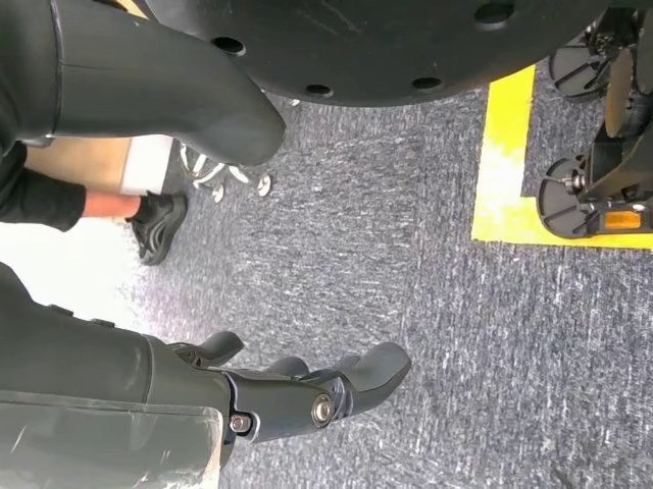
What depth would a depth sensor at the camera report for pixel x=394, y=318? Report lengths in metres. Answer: ~0.568 metres
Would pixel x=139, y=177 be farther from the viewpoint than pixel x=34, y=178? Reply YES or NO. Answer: YES
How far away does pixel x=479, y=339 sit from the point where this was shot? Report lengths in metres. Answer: ~0.489 metres
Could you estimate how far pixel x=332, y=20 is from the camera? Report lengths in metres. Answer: ~0.096 metres
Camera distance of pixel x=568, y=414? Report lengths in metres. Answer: ~0.423 metres
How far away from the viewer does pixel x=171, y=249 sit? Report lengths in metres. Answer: ~1.017 metres
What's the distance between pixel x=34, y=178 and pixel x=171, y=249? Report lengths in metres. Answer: ~0.330 metres
